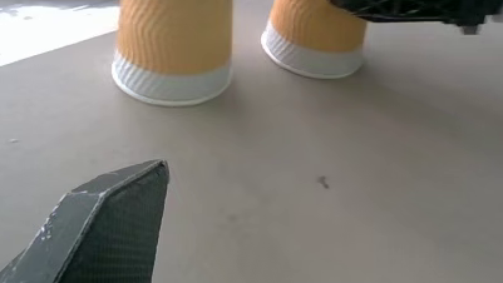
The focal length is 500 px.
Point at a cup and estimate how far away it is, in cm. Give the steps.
Location: (172, 61)
Edge pixels: (121, 7), (231, 11)
Span in the image = sqrt((231 - 121)^2 + (11 - 7)^2) = 110 px
Physical span: about 5.5 cm
Distance from the camera = focal length * physical span / span in the image = 500 * 5.5 / 110 = 25.0 cm
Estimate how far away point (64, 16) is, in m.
0.31
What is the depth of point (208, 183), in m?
0.23
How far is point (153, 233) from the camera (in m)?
0.09
